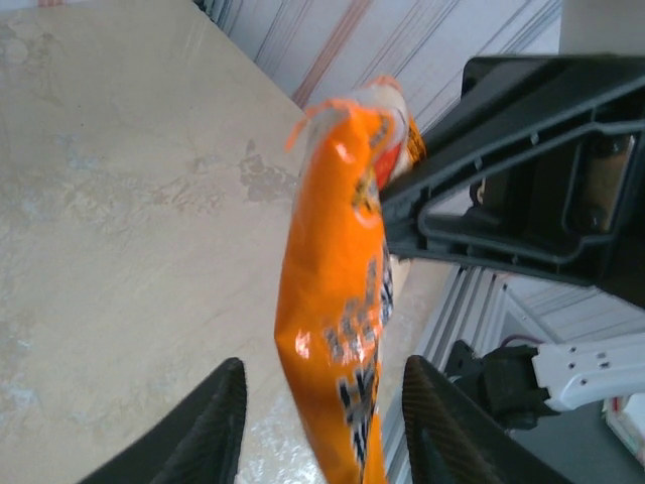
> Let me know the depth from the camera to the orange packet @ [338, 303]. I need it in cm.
7.7
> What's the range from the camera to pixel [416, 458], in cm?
9.0
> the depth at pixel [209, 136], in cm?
56.7
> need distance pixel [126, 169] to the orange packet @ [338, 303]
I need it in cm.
47.0
